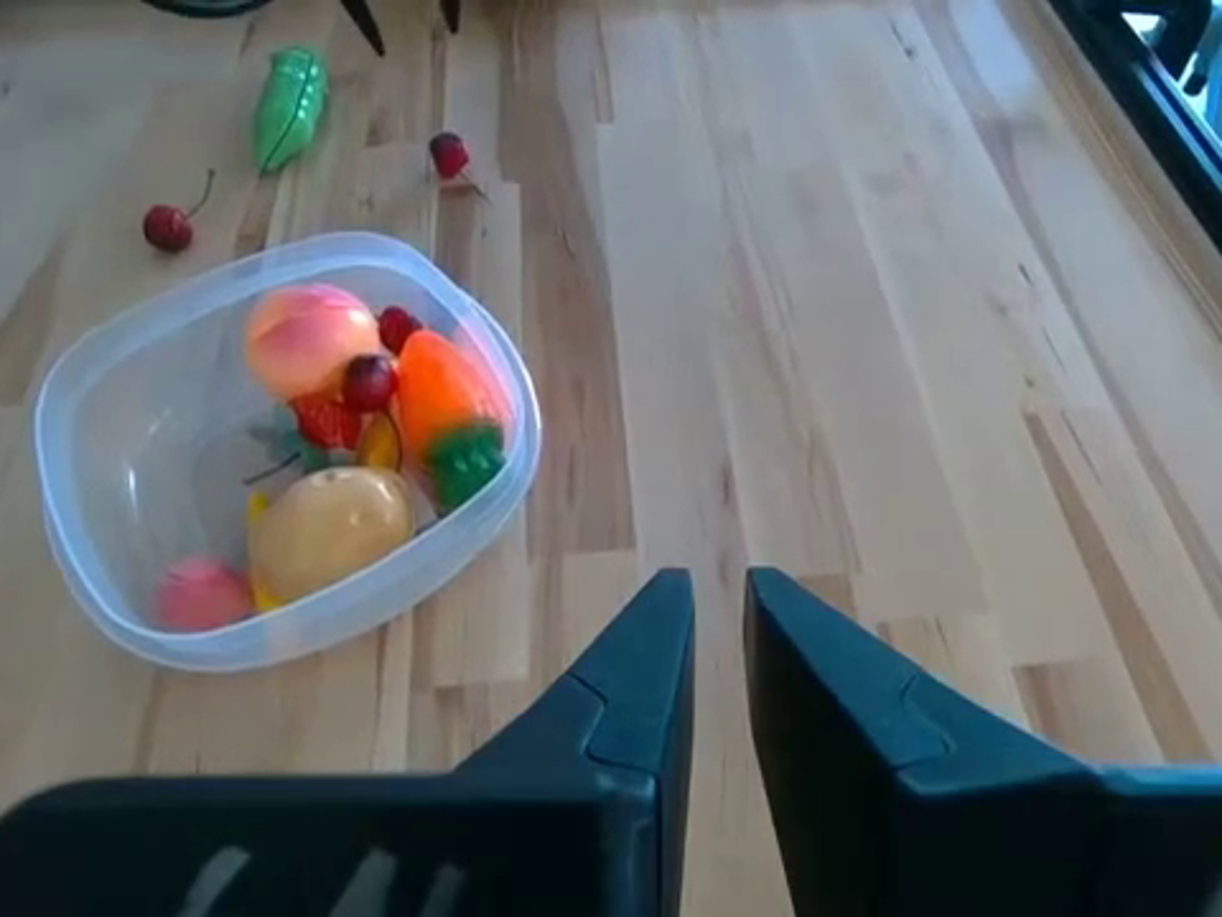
Using top-left origin pixel coordinates, which of the peach-pink ball seen at <314, 329> or the pink ball seen at <207, 602> has the minimum vertical coordinate?
the peach-pink ball
For a loop over y counting down from height-1 in top-left-origin pixel coordinates, which is reached first, the pink ball seen at <207, 602> or the peach-pink ball seen at <314, 329>?
the pink ball
